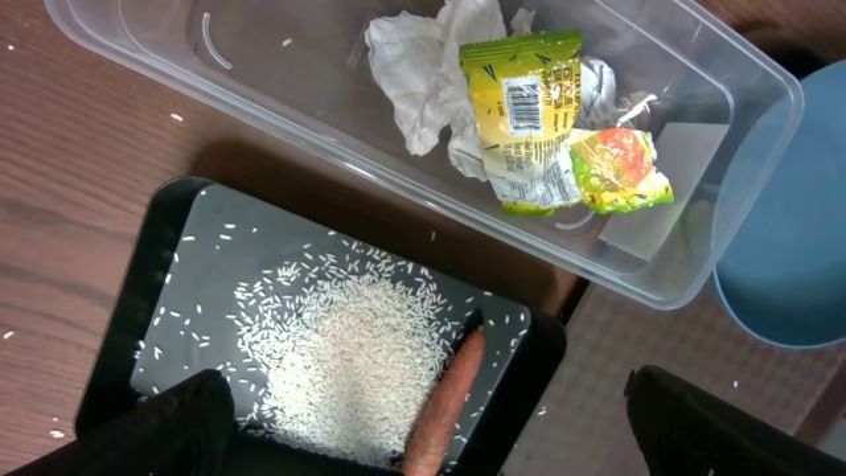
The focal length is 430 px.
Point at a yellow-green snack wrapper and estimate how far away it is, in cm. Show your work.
Pixel: (521, 68)
Opposite edges: (477, 122), (574, 122)
Span in the image = 574 − 477 = 97 px
Real span ≈ 5.0 cm
Distance from the camera = focal length × real span / span in the image = 430 × 5.0 / 97 = 22.2 cm
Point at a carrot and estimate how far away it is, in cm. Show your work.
Pixel: (442, 411)
Opposite edges: (431, 397), (462, 409)
Span in the image = √((462 − 431)² + (409 − 397)²) = 33 px
Real span ≈ 2.4 cm
Distance from the camera = focal length × real span / span in the image = 430 × 2.4 / 33 = 31.3 cm
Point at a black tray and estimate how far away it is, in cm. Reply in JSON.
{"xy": [194, 204], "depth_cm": 26.6}
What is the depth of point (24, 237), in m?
0.258
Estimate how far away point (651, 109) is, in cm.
29.4
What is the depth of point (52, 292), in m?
0.268
